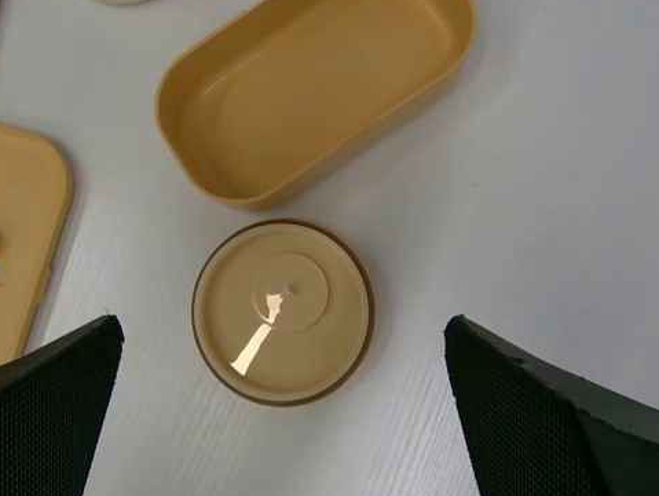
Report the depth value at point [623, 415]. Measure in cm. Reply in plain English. Point [623, 415] is at a depth of 8.5 cm.
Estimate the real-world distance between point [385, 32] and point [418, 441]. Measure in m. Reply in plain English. From point [385, 32] to point [418, 441] it is 0.252 m.
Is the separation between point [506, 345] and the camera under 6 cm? No.
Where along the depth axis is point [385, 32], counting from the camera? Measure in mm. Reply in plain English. From where the picture was taken, point [385, 32] is about 345 mm away.
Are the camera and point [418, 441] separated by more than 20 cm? Yes.
